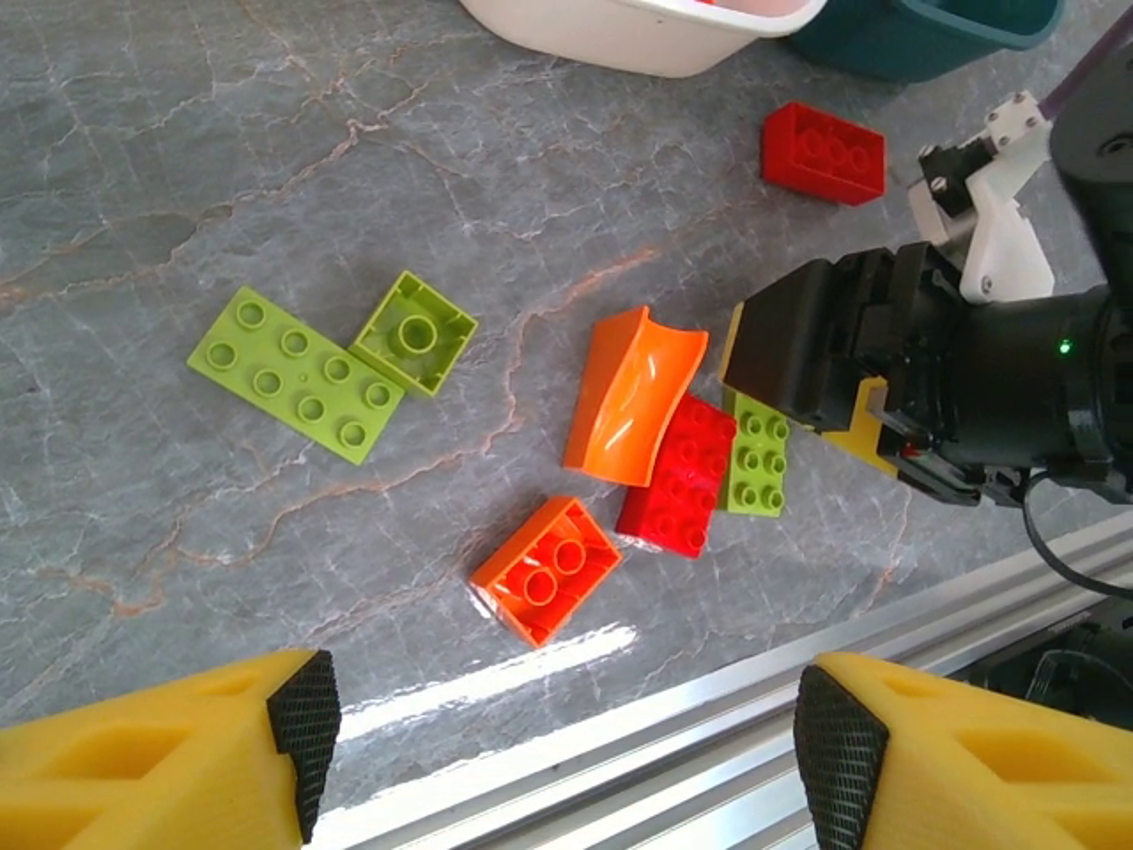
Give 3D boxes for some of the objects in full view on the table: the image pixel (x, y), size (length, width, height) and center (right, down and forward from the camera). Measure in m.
green toy brick: [415, 337]; [0.035, 0.032, 0.022]; [-0.056, -0.030, 0.247] m
orange toy brick: [544, 572]; [0.050, 0.037, 0.024]; [-0.010, 0.053, 0.265] m

